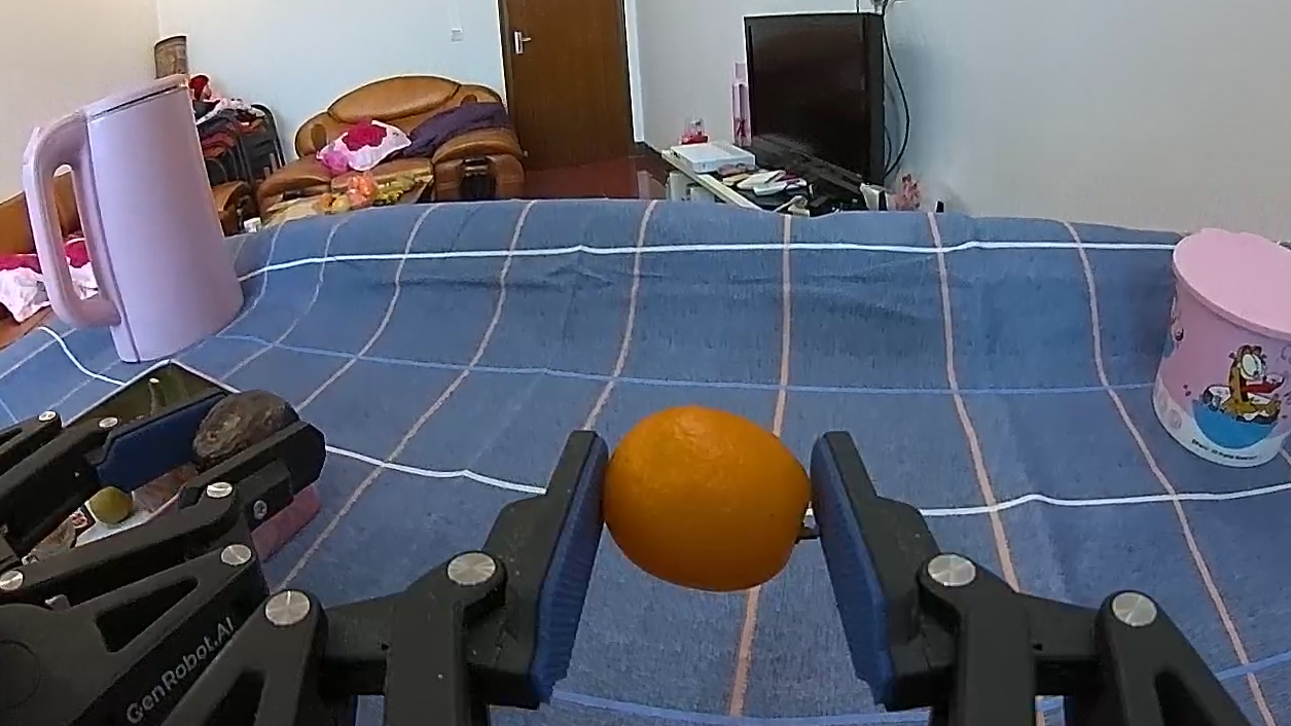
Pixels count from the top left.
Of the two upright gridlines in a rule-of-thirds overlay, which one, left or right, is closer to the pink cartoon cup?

Right

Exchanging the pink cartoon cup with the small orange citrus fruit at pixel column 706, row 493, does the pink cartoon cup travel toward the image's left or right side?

Left

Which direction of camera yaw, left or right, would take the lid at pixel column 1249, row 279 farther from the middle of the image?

Left

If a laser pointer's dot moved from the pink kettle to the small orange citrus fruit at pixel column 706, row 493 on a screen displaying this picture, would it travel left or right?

Right

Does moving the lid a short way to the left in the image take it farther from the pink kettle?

No

